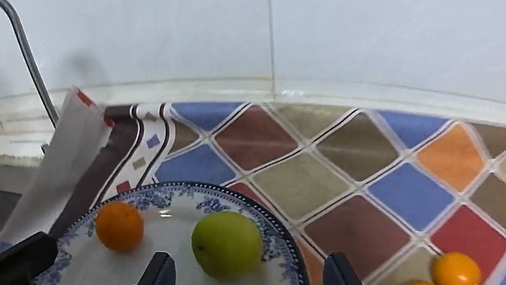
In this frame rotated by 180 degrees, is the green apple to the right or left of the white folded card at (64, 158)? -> left
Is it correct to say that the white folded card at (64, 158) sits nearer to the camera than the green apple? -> no
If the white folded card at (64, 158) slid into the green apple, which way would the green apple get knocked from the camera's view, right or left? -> right
